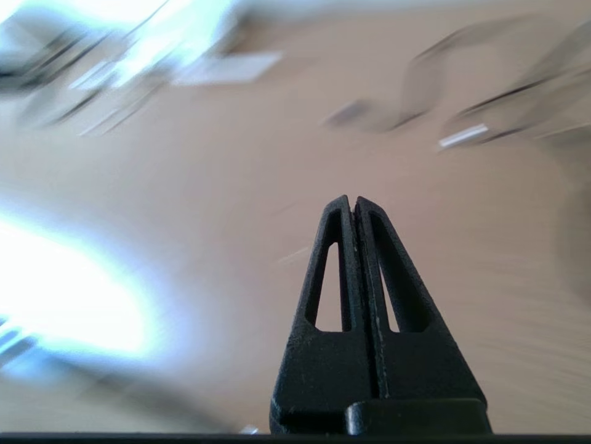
Estimate how far the spot at pixel (151, 369) lies from the spot at pixel (36, 250) in the physical scene. Give it in cm. Answer: Approx. 36.0 cm
Estimate how far the spot at pixel (74, 271) lies from the spot at pixel (491, 38) in the physical scene. Give it in cm. Answer: Approx. 63.3 cm
Estimate how far the spot at pixel (229, 333) lies from the spot at pixel (111, 142) in the physical scene. Give it in cm. Answer: Approx. 45.2 cm
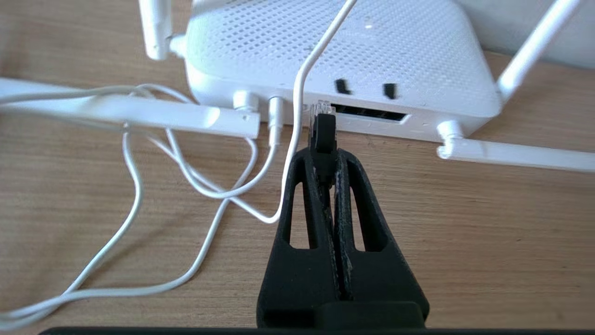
Estimate how far the spot at pixel (100, 281) lies from the spot at pixel (184, 306) in the physical scene. Give it in cm. Answer: Approx. 3.9 cm
Estimate how far the spot at pixel (479, 181) lies from the spot at pixel (173, 263) in the physical scene. Give it in cm. Answer: Approx. 19.0 cm
Estimate how far the spot at pixel (54, 132) lies from the spot at pixel (239, 47) in the physical scene. Give it in cm. Answer: Approx. 10.6 cm
